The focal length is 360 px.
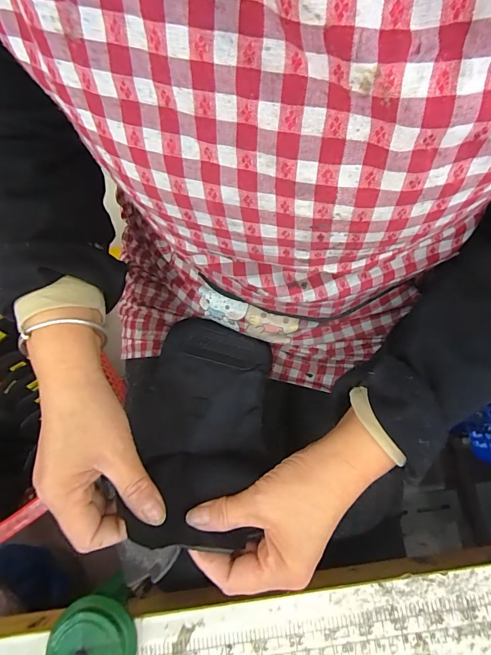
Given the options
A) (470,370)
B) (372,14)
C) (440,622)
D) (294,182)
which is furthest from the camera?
(440,622)

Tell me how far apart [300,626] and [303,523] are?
94mm

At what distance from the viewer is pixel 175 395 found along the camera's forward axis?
0.344 meters

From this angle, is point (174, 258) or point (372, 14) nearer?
point (372, 14)

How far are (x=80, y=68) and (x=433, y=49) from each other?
0.447ft

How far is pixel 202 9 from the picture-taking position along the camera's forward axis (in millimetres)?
131

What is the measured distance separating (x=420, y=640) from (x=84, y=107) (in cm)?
39.1

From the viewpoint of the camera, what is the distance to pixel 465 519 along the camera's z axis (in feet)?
2.941

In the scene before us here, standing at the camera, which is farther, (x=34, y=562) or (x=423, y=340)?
(x=34, y=562)

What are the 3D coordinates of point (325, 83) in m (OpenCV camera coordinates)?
(0.030, -0.090, 0.135)

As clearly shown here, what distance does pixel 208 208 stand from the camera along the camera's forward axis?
0.621 feet

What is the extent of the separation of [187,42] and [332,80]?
0.055 metres

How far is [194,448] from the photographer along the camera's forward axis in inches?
13.05

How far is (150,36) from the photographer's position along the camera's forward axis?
0.138m

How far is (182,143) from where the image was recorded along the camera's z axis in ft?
0.544

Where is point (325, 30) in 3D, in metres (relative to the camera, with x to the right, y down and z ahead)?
(0.026, -0.095, 0.117)

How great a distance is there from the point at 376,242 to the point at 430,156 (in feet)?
0.190

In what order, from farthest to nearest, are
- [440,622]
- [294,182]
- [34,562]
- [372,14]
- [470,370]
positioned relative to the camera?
[34,562], [440,622], [470,370], [294,182], [372,14]

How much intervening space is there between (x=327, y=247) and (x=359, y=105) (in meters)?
0.076

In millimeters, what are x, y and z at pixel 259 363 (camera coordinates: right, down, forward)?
(14, 36, 357)

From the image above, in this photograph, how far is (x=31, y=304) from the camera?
0.271 meters

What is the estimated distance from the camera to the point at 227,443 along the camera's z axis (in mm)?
341

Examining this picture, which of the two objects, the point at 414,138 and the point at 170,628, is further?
the point at 170,628
